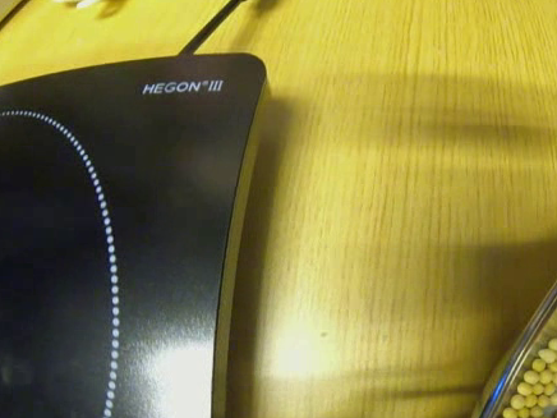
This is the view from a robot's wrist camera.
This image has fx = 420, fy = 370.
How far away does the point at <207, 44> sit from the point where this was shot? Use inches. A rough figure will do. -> around 9 in
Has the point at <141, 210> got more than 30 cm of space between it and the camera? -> no
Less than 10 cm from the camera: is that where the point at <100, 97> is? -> no
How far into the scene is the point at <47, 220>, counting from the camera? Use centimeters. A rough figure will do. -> around 15 cm
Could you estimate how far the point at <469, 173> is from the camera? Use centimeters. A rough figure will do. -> around 17 cm
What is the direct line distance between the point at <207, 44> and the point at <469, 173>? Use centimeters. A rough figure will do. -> around 17 cm
